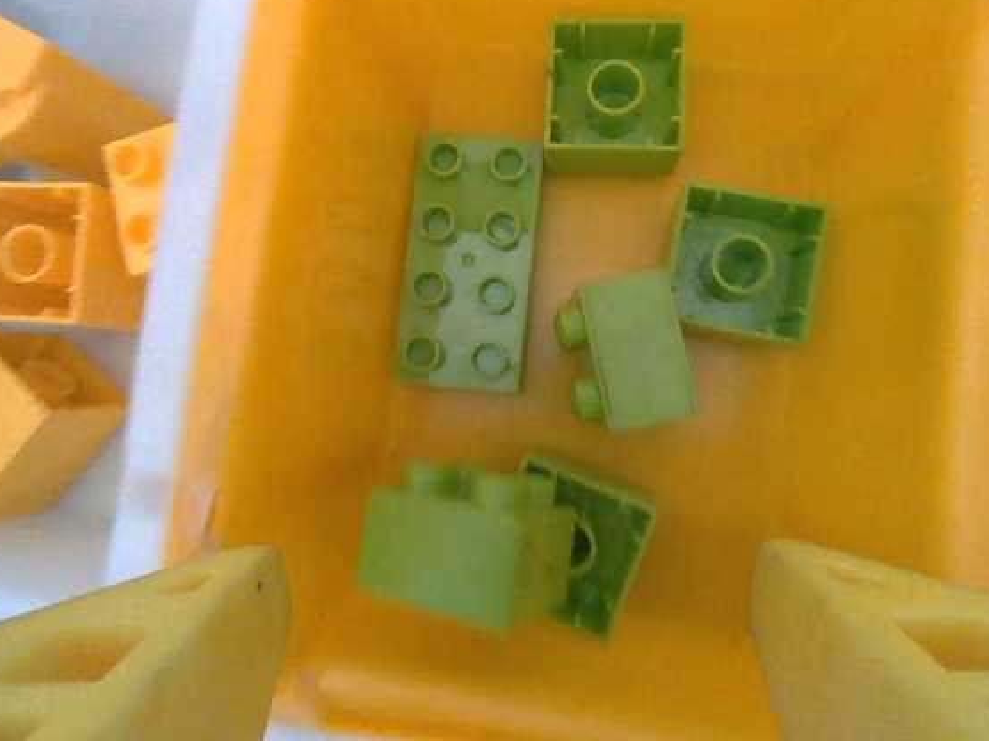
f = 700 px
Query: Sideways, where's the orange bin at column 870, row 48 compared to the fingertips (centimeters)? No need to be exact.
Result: Probably 7 cm right.
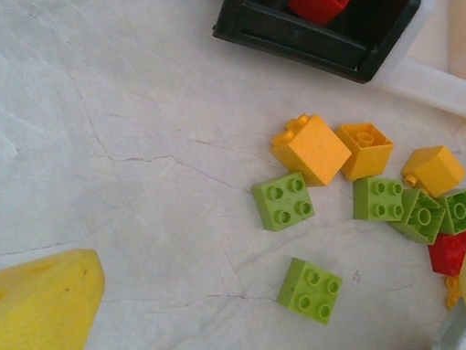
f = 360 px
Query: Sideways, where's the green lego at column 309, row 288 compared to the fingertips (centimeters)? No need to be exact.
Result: Probably 2 cm right.
